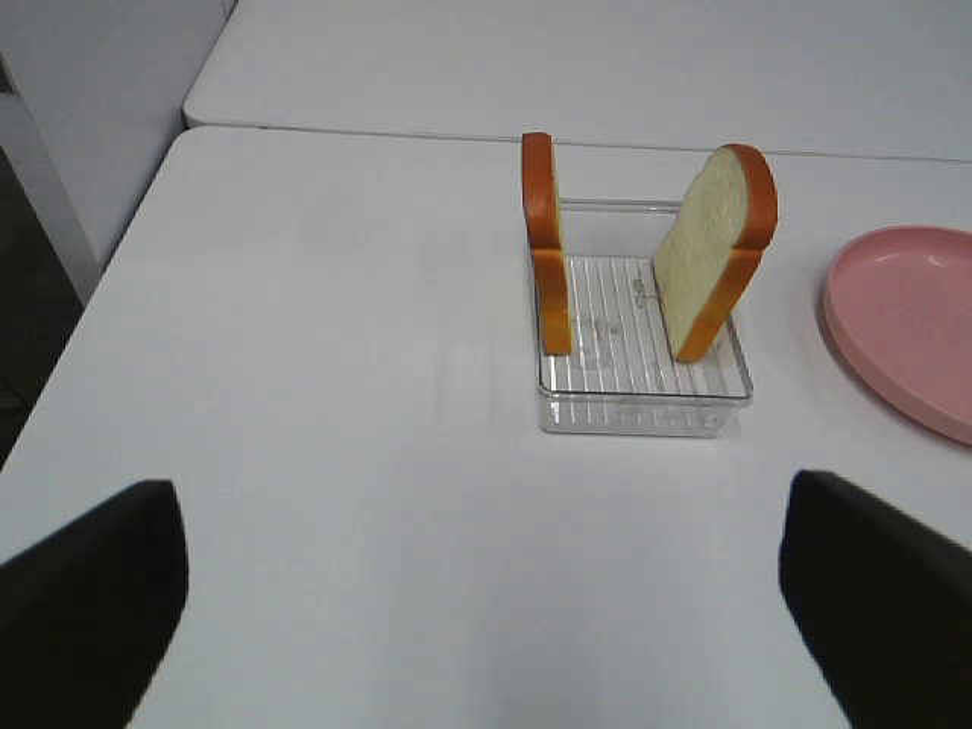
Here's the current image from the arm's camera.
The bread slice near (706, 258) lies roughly 412 millimetres from the fingertips.
